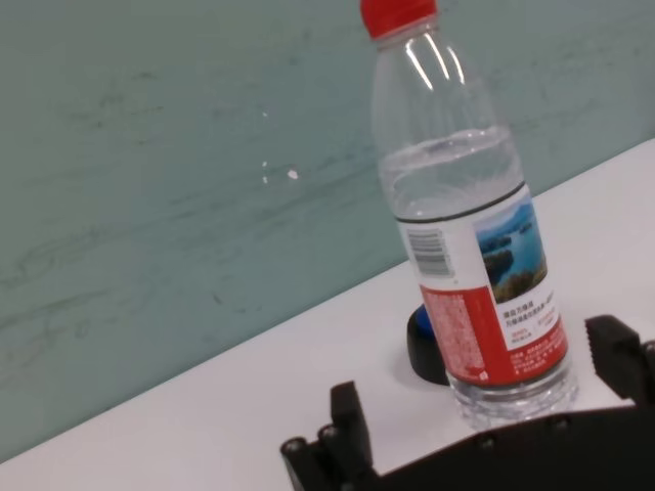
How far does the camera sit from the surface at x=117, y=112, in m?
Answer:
0.489m
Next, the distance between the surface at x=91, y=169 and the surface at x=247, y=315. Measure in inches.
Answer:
7.1in
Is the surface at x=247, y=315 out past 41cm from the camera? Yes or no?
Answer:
yes
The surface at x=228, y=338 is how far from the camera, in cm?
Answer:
55.8cm
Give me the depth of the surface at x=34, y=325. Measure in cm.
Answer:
49.2cm
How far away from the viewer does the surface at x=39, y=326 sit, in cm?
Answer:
49.3cm
